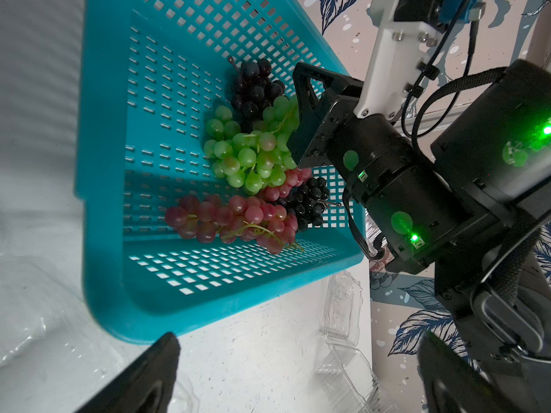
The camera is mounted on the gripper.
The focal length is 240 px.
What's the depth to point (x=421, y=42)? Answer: 15.1 cm
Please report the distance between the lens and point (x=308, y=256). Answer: 28.1 cm
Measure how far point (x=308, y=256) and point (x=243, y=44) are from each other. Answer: 23.2 cm
